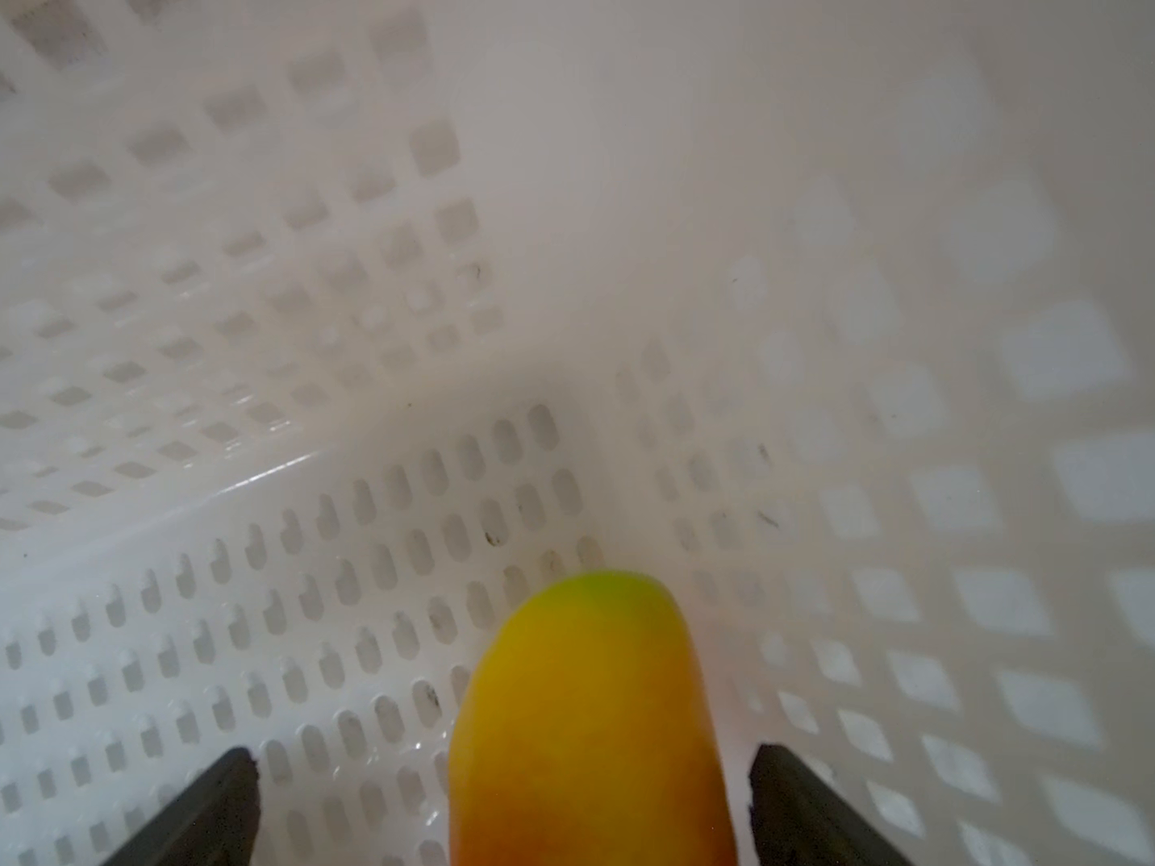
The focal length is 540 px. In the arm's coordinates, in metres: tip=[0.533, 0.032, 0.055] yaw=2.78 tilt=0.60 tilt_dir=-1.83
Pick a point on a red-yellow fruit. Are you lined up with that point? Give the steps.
Red-yellow fruit: pixel (592, 755)
Where the gripper would land if it went straight down: (500, 780)
Offset right in the picture ≈ 0.015 m
Offset up in the picture ≈ 0.008 m
Picture right, in the arm's axes = (cos(yaw), sin(yaw)) = (cos(2.78), sin(2.78)) = (-0.935, 0.354)
Picture up, in the arm's axes = (-sin(yaw), cos(yaw)) = (-0.354, -0.935)
Move = offset right · picture right + offset up · picture up = 0.015 · (-0.935, 0.354) + 0.008 · (-0.354, -0.935) = (-0.017, -0.002) m
Goal = tip + move = (0.533, 0.032) + (-0.017, -0.002) = (0.516, 0.030) m
Distance to move = √((-0.017)² + (-0.002)²) = 0.017 m
Lined up (within 0.02 m)? 0.017 < 0.02, so yes
